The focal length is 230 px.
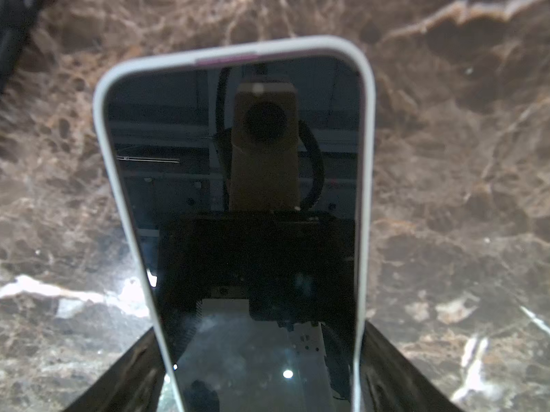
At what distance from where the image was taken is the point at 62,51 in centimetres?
6.2

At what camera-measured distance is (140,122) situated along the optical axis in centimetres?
7.0

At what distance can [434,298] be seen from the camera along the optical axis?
9.4cm

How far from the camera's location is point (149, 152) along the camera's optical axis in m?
0.073

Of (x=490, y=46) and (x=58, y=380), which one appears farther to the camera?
(x=58, y=380)

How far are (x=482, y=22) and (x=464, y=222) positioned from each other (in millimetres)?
57

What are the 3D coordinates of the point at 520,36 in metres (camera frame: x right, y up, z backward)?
(0.069, 0.045, -0.069)

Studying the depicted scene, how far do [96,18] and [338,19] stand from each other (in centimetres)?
6.7

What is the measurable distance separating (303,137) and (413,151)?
0.036 metres

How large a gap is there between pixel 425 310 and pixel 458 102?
72 mm

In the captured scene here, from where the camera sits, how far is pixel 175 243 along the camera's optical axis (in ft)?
0.256

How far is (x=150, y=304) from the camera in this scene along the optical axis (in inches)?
3.26

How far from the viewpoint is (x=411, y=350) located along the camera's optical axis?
0.102 metres

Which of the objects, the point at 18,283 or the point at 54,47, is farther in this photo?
the point at 18,283

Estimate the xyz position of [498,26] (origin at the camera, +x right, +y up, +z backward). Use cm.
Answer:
(6.2, 4.7, -6.8)

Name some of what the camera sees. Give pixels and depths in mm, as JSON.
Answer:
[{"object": "white-edged phone", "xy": [235, 160], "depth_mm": 74}]

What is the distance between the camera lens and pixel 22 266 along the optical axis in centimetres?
8.1

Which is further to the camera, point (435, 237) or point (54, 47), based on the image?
point (435, 237)
